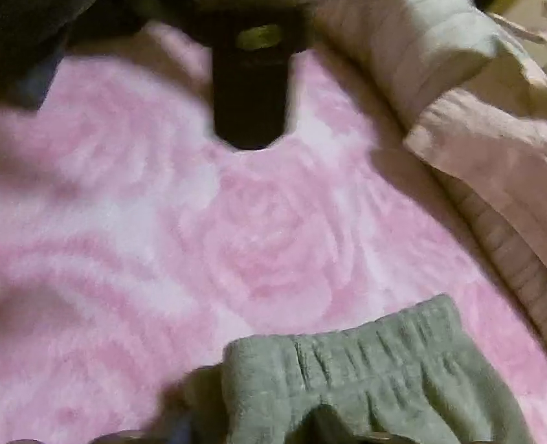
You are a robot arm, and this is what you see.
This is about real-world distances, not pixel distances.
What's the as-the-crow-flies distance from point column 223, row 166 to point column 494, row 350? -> 183mm
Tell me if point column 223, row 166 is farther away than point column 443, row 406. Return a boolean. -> True
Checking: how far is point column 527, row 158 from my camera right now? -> 291mm
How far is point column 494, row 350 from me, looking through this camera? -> 252mm
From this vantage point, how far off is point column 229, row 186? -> 208mm
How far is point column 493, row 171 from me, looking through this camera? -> 308mm
